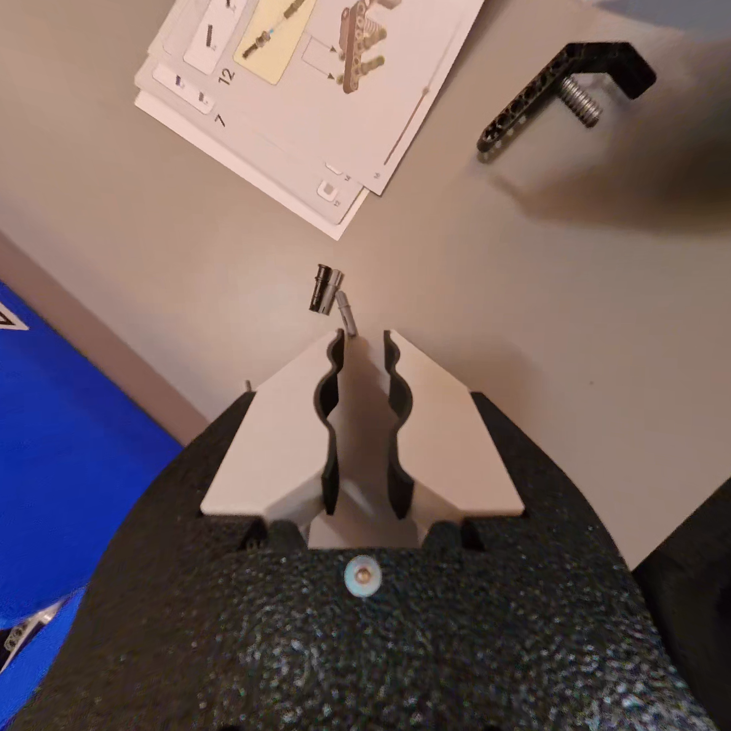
Which object lies further away from the lens, point (388, 18) or point (383, 675)?
Point (388, 18).
Which object lies further away from the lens, point (422, 515) or point (70, 600)?
Point (70, 600).
Depth reading at point (120, 231)?
Its depth is about 164mm.
